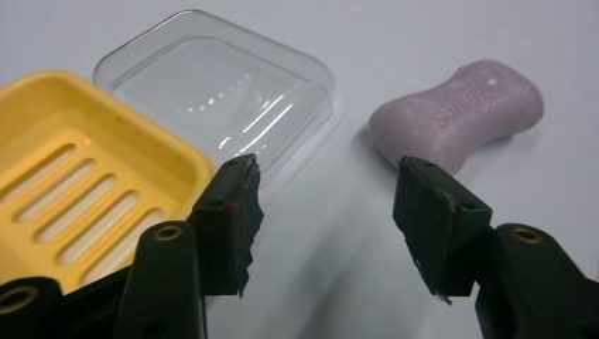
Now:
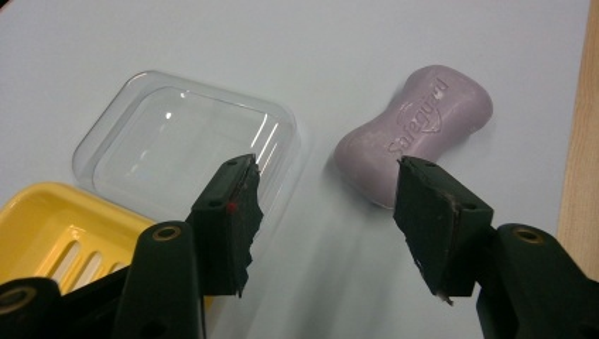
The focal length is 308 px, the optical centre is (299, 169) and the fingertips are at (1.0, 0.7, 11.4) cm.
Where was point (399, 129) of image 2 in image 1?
[447, 101]
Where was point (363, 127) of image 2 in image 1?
[409, 95]
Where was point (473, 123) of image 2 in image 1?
[523, 119]
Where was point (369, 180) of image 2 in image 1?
[405, 143]
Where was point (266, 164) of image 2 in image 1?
[292, 120]
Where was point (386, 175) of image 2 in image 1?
[425, 140]
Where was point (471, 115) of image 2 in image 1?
[522, 107]
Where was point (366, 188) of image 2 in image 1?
[400, 153]
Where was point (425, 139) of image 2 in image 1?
[473, 116]
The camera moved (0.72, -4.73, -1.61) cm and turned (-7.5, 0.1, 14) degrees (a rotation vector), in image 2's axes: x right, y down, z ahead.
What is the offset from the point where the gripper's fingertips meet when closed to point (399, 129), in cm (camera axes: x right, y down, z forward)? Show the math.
In image 1: (447, 101)
Lens distortion: small
With the camera's turn undone = (447, 101) rotated by (7.5, -0.1, -14) degrees = (426, 22)
Parallax in y = 22 − 129 = -107 px
Pixels from centre = 22 − 169 = -147 px
Depth = (focal length × move down − pixels from centre × move ahead) / parallax = (308 × (-4.73) − (-147) × (-1.61)) / (-107) = (-1456.84 − 236.67) / (-107) = -1693.51 / (-107) = 15.8 cm
Right of the camera = (x − centre x) × depth / focal length = (399 − 299) × 15.8 / 308 = 5.1 cm
Down from the camera = (y − centre y) × depth / focal length = (129 − 169) × 15.8 / 308 = -2.1 cm
Offset = (right, down, depth) − fingertips = (5.1, -2.1, 15.8) − (1.0, 0.7, 11.4) = (4.1, -2.8, 4.4) cm
Between the fingers? no
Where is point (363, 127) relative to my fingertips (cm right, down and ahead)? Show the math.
In image 1: (409, 95)
Lens distortion: small
With the camera's turn undone = (409, 95) rotated by (7.5, -0.1, -14) degrees = (386, 25)
Parallax in y = 25 − 127 = -102 px
Pixels from centre = 25 − 169 = -144 px
Depth = (focal length × move down − pixels from centre × move ahead) / parallax = (308 × (-4.73) − (-144) × (-1.61)) / (-102) = (-1456.84 − 231.84) / (-102) = -1688.68 / (-102) = 16.6 cm
Right of the camera = (x − centre x) × depth / focal length = (363 − 299) × 16.6 / 308 = 3.4 cm
Down from the camera = (y − centre y) × depth / focal length = (127 − 169) × 16.6 / 308 = -2.3 cm
Offset = (right, down, depth) − fingertips = (3.4, -2.3, 16.6) − (1.0, 0.7, 11.4) = (2.4, -3.0, 5.2) cm
Between the fingers? no
